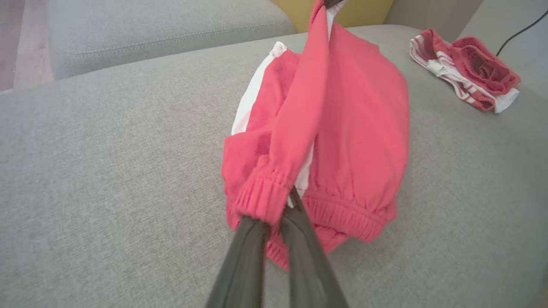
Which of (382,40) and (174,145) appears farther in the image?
(382,40)

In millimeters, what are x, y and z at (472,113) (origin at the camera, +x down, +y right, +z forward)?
(-70, 281, 285)

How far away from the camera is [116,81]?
24.1cm

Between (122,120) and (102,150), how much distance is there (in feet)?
0.124

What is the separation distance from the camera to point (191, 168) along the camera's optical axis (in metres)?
0.172

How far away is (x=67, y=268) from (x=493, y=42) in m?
1.153

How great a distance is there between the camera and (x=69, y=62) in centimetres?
35.2

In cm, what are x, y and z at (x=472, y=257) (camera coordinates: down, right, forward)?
(8.1, 17.0, 17.0)

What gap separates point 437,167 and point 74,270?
1.023ft

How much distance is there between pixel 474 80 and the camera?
0.312 metres

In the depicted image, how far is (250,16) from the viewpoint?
1.639 ft

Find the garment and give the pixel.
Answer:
(342, 124)

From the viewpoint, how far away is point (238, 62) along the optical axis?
11.30 inches

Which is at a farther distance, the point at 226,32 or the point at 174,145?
the point at 226,32

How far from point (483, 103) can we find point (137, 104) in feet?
1.496

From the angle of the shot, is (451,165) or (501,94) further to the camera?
(501,94)

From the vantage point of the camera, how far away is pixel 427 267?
15.7 centimetres

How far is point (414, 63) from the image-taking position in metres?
0.346
